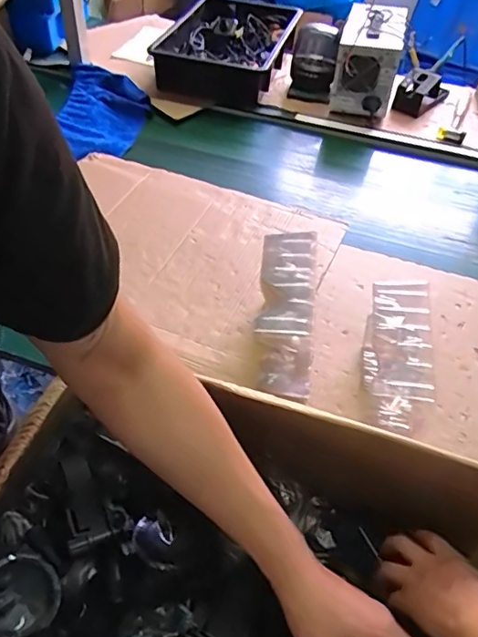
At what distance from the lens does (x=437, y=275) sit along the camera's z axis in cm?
78.6

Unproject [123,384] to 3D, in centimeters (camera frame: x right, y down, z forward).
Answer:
(-9.0, 4.9, 39.4)

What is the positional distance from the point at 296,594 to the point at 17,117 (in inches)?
15.07

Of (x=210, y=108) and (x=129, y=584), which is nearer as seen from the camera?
(x=129, y=584)

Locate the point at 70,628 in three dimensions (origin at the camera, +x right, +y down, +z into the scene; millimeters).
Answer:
(-140, 256, 430)

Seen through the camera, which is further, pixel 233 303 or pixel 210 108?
pixel 210 108

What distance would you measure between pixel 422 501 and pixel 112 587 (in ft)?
1.02

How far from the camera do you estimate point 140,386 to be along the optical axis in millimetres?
398

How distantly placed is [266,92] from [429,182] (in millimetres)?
379

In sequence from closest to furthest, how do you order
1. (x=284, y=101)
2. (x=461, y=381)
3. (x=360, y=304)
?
(x=461, y=381), (x=360, y=304), (x=284, y=101)

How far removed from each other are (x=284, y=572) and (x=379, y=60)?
35.16 inches

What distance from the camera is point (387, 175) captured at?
0.98 metres

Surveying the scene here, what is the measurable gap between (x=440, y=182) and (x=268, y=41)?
50.4 centimetres

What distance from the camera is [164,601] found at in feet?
1.52

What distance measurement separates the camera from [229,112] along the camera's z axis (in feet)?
3.39

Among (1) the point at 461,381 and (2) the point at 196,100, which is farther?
(2) the point at 196,100

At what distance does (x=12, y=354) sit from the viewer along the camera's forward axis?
67.6cm

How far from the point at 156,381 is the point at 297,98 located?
86.2 centimetres

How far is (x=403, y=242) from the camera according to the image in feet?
2.84

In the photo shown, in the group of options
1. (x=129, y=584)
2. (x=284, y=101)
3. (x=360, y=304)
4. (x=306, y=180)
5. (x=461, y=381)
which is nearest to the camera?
(x=129, y=584)

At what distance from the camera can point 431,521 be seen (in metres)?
0.53

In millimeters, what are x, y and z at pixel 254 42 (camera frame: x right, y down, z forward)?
(35, -621, 1116)

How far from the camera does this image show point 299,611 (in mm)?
406
